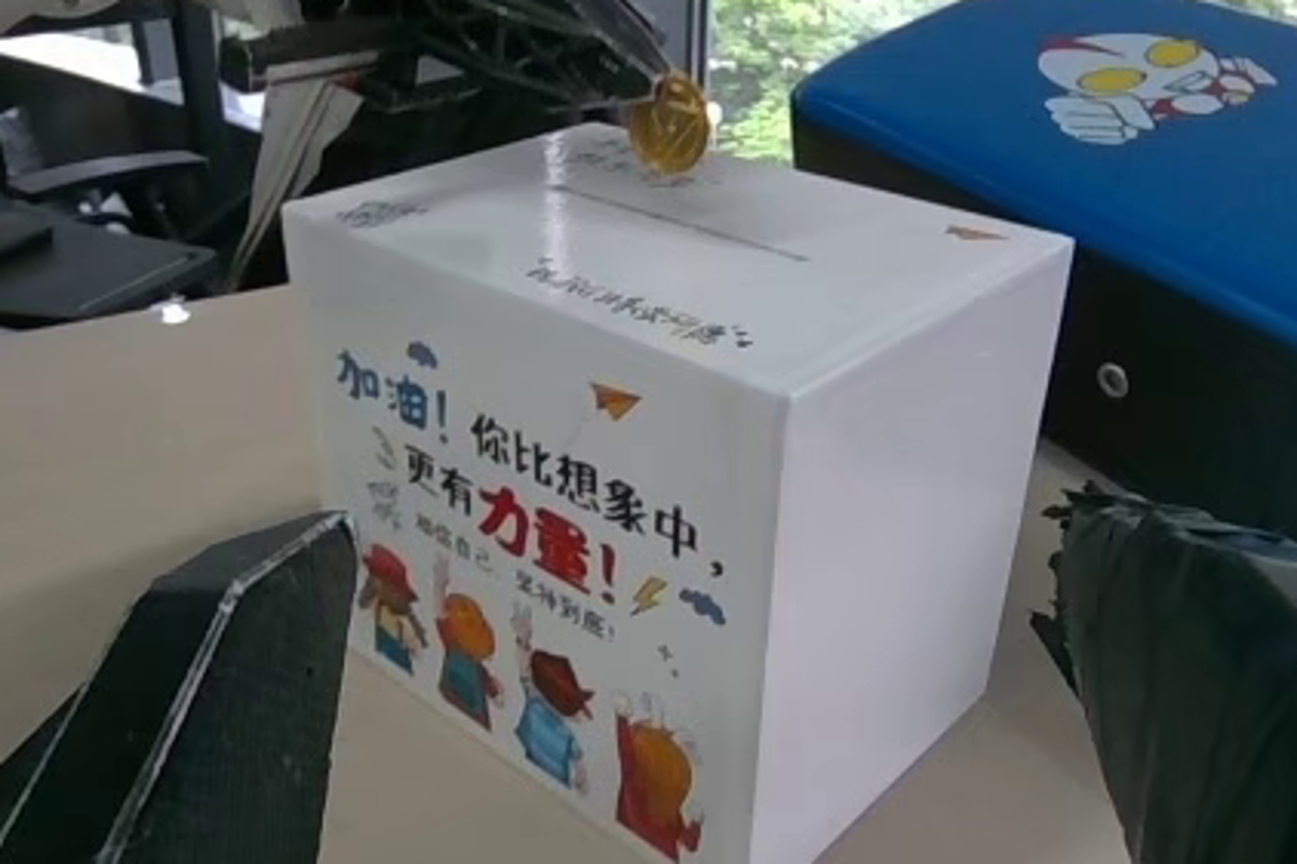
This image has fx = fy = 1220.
Please tell me the depth of the box as seen from the camera. [centimetres] Reply in plain English. -> Close to 26.1cm.
The box width (centimetres)? Reply in plain English. -> It measures about 19.8cm.
